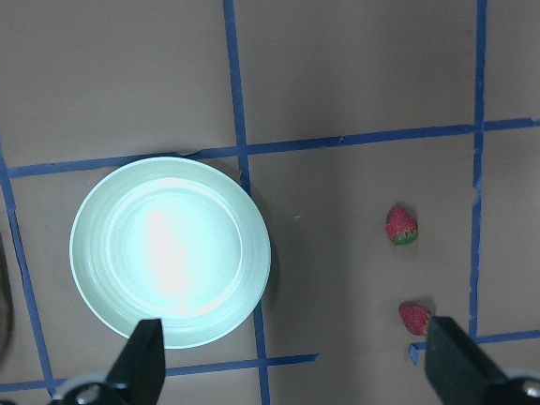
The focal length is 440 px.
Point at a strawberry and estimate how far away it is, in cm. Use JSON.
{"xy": [401, 225], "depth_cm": 44.0}
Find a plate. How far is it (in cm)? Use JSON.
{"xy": [171, 239], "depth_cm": 45.2}
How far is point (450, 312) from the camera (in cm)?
48.8
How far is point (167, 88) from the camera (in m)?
0.42
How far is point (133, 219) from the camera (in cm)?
44.5
